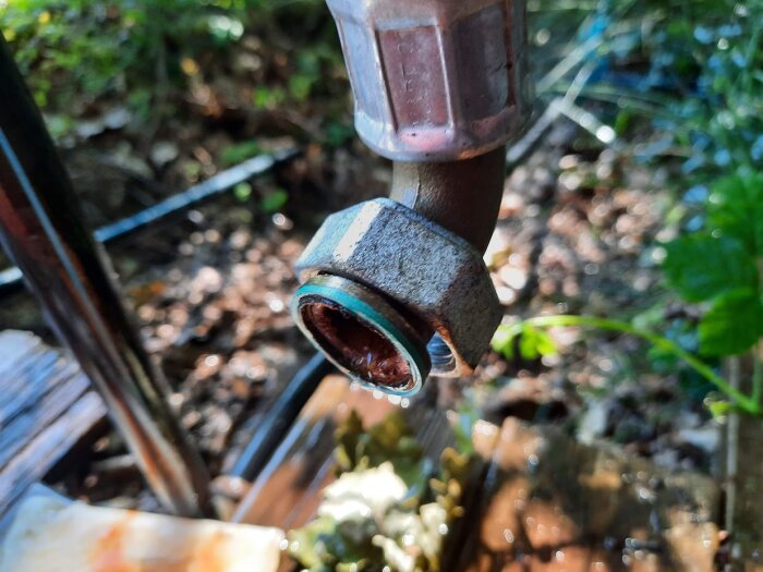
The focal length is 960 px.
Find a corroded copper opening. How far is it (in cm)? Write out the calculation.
Pixel: (355, 343)
Endpoints: (302, 302), (408, 385)
Apparent size = sqrt((408 - 302)**2 + (385 - 302)**2) = 135 px
True size ~ 2.2 cm
Distance from the camera = focal length * true size / apparent size = 960 * 2.2 / 135 = 15.6 cm
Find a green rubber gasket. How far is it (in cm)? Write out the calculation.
Pixel: (371, 320)
Endpoints: (300, 287), (423, 379)
Apparent size = sqrt((423 - 300)**2 + (379 - 287)**2) = 154 px
True size ~ 2.2 cm
Distance from the camera = focal length * true size / apparent size = 960 * 2.2 / 154 = 13.7 cm
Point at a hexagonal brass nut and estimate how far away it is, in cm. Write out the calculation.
Pixel: (412, 272)
Endpoints: (327, 218), (495, 327)
Apparent size = sqrt((495 - 327)**2 + (327 - 218)**2) = 200 px
True size ~ 3.0 cm
Distance from the camera = focal length * true size / apparent size = 960 * 3.0 / 200 = 14.4 cm
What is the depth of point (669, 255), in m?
0.228
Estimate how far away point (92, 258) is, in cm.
16.8
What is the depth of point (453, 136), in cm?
13.9
